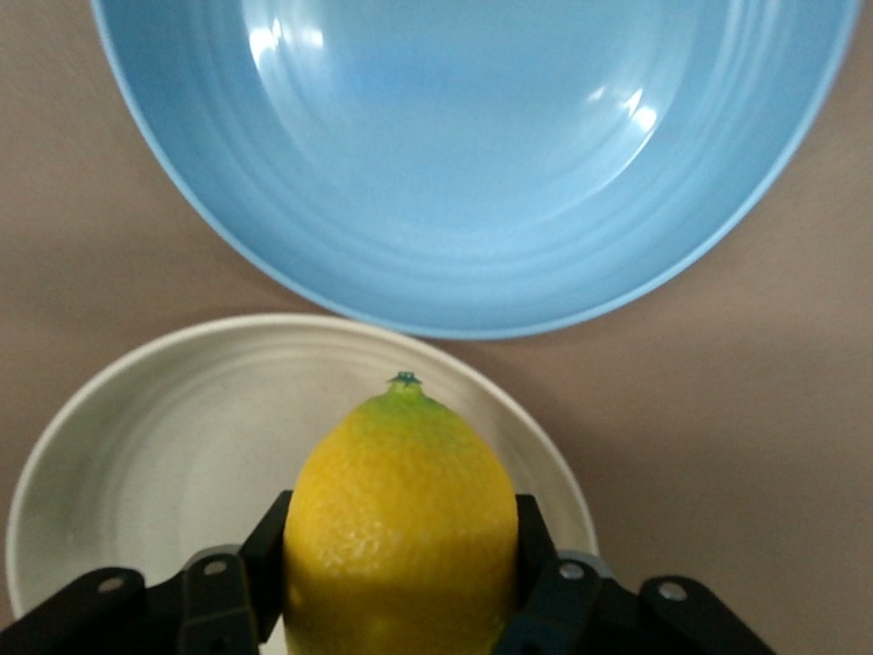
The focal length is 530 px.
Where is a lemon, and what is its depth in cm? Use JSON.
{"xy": [401, 526], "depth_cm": 11.0}
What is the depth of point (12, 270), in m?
0.175
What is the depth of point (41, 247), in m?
0.173
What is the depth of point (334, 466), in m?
0.121
